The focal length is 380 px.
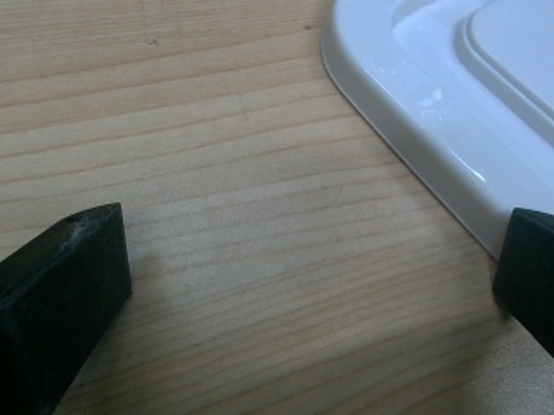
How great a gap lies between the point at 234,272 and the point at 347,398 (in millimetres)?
40

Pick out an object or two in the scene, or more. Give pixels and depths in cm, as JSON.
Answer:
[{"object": "white lid", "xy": [516, 130], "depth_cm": 11.1}]

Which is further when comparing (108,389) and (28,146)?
(28,146)

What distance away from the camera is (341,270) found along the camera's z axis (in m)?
0.099

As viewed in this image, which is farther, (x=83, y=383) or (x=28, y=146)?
(x=28, y=146)

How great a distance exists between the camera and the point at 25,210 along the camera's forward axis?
0.106m

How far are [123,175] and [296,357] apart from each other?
0.071 m

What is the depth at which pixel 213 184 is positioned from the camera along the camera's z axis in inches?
4.32

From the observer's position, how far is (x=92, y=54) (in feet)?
0.430

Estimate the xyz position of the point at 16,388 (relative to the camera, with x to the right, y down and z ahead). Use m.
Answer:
(-0.040, 0.028, 0.057)

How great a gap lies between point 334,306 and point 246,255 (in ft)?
0.087

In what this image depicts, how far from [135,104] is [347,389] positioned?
10.4 cm

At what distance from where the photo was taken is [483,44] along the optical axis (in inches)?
4.63

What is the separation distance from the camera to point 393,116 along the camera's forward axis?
109mm

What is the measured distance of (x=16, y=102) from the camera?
122mm

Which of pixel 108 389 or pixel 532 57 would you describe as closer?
pixel 108 389

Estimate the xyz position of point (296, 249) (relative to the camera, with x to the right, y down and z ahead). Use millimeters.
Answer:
(5, 11, 101)

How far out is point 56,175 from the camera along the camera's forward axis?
0.111 m
